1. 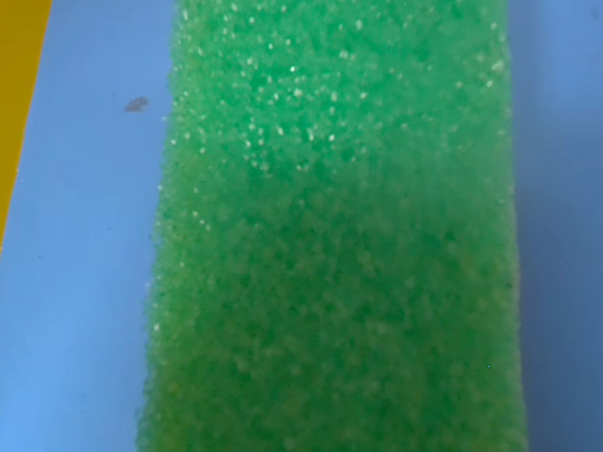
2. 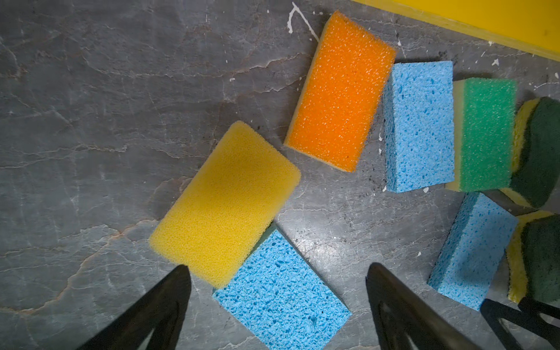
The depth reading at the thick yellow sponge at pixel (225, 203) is 15 centimeters.
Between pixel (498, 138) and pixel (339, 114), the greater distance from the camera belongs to pixel (498, 138).
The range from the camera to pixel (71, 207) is 15 centimeters.
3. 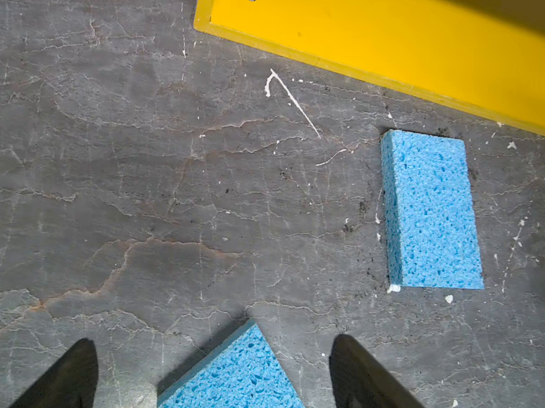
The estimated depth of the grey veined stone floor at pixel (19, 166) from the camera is 17 centimeters.
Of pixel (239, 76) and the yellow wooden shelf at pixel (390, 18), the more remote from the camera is the yellow wooden shelf at pixel (390, 18).
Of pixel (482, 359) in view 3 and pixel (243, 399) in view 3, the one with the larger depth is pixel (482, 359) in view 3.
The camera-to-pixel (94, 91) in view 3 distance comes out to 20 centimeters.
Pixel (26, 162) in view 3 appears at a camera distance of 17 centimeters.
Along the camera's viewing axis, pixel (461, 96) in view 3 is 32 centimeters out.
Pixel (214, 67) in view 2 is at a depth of 17 centimeters.
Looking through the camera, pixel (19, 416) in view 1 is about 13 centimeters away.
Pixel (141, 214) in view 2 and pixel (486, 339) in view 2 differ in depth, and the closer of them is pixel (141, 214) in view 2.
